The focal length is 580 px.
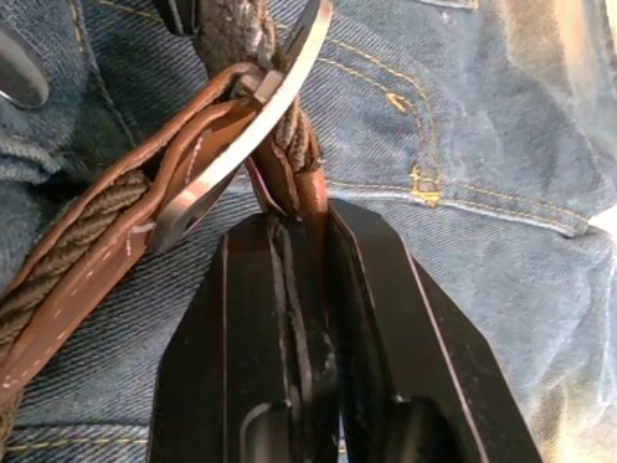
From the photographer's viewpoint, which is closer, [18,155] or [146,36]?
[18,155]

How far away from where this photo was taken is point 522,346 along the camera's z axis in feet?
0.762

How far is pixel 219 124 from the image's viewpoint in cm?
7.8

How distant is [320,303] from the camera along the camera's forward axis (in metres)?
0.075

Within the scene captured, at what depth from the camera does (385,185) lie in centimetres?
15.8

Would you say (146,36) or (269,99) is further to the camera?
(146,36)

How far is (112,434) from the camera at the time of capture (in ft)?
0.326

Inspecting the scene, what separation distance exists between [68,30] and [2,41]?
0.058 ft

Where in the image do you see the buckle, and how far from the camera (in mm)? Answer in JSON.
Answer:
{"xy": [268, 102], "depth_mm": 78}

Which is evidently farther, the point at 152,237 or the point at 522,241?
the point at 522,241

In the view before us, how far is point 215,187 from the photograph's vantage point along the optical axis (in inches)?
3.10

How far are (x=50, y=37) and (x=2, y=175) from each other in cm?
3.3

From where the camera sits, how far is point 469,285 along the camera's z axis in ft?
0.650

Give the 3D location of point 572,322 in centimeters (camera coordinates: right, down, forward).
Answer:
(11.2, 3.8, 25.7)

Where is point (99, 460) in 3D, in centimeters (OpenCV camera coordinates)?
(-3.6, 3.9, 9.7)

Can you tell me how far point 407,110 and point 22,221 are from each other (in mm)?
123

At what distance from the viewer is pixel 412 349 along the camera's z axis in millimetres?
64
